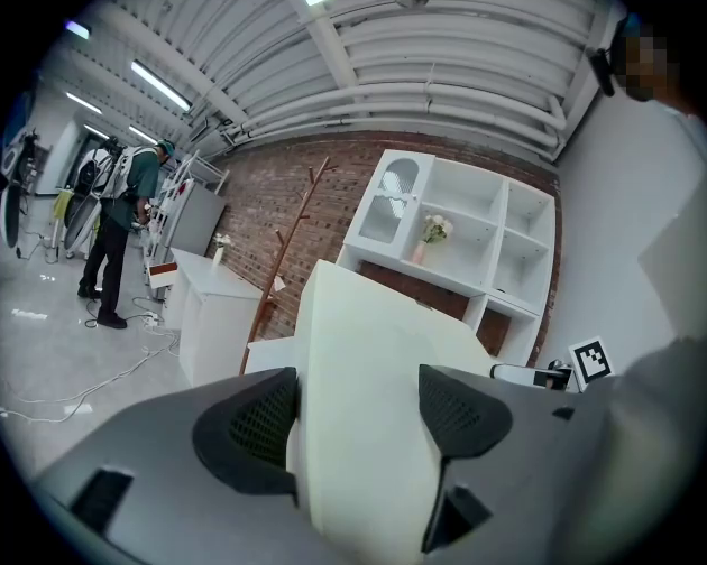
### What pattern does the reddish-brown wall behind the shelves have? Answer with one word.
Brick

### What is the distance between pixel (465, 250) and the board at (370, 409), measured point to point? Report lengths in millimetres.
roughly 1047mm

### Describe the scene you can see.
You are in a bright room with a brick wall, exposed white pipes overhead and a white shelving unit holding a vase of flowers. On the left, a person wearing a cap and a backpack stands beside some equipment, with cables running across the pale floor. Your gripper's two dark jaws are in the foreground, on either side of a pale, flat surface.

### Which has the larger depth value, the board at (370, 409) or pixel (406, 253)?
Pixel (406, 253), I'd say.

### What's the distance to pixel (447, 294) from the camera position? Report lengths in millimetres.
About 935mm.

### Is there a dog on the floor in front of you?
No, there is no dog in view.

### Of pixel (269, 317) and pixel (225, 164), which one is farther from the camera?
Farther: pixel (225, 164)

